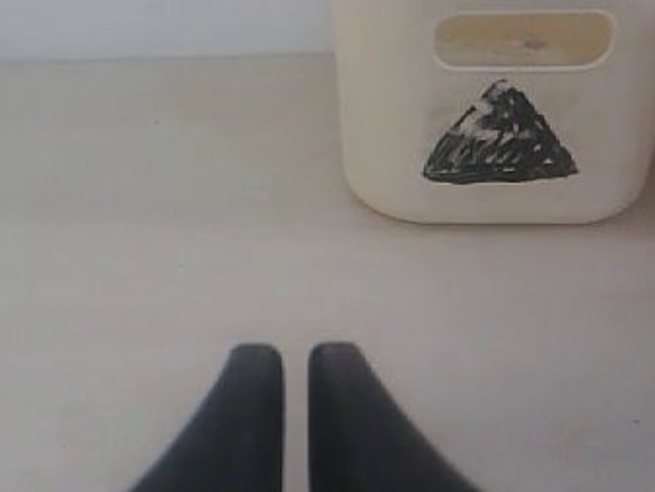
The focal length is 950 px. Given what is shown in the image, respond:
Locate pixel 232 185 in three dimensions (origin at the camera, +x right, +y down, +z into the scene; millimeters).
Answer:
(-54, -34, 535)

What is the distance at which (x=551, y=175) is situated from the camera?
468 mm

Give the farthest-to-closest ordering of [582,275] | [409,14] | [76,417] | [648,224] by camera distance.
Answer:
1. [648,224]
2. [582,275]
3. [409,14]
4. [76,417]

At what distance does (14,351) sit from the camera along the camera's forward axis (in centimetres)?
41.7

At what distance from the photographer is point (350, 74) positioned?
18.16 inches

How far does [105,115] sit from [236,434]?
545mm

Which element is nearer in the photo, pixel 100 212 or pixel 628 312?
pixel 628 312

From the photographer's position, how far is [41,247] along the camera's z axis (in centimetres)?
48.3

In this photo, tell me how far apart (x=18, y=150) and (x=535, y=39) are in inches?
12.29

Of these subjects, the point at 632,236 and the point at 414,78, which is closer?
the point at 414,78

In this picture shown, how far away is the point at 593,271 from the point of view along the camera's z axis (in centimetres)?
46.3

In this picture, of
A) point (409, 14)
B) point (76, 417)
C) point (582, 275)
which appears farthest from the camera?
point (582, 275)

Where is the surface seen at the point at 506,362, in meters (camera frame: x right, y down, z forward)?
(0.075, 0.049, 0.409)

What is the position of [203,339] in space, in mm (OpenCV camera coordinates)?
(-55, 41, 422)

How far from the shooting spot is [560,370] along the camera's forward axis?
15.91 inches

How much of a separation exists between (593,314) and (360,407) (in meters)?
0.357

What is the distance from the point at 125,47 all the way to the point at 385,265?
318mm

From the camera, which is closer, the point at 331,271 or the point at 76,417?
the point at 76,417

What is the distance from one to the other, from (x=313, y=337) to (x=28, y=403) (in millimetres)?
122

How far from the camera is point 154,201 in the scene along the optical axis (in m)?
0.519

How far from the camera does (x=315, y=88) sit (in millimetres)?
643

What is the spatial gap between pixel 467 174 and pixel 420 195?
2.6cm

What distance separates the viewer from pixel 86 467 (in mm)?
361
